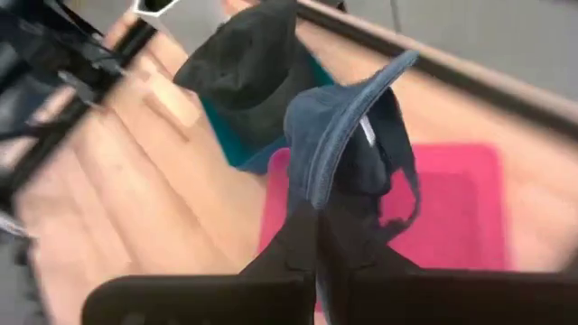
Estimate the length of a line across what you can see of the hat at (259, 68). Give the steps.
Actual size ≈ 16.8 cm
Edge pixels: (219, 114), (295, 29)
Size in pixels = sqrt((295 - 219)^2 + (114 - 29)^2) = 114 px
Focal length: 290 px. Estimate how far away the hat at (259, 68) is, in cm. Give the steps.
Depth = focal length * actual size / size in pixels = 290 * 16.8 / 114 = 42.7 cm
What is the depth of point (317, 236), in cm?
8.1
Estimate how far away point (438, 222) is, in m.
0.345
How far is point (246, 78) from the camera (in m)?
0.394
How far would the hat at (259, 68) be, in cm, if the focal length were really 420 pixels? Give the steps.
Depth = focal length * actual size / size in pixels = 420 * 16.8 / 114 = 61.9 cm
